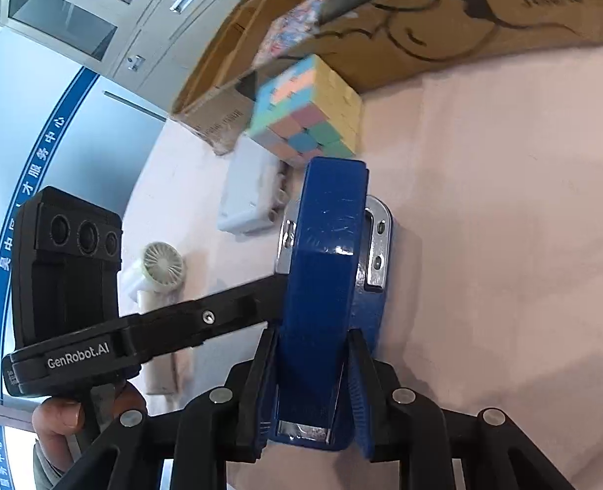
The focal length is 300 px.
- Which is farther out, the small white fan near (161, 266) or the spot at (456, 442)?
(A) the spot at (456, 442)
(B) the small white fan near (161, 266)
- B
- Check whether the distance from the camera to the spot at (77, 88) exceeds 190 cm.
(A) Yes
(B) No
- B
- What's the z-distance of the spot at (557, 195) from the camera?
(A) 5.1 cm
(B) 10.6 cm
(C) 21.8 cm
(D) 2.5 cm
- B
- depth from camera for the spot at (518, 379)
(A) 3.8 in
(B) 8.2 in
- A
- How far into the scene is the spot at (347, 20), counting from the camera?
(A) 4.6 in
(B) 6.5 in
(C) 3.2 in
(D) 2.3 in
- B
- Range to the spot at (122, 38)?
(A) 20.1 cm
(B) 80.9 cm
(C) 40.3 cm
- B
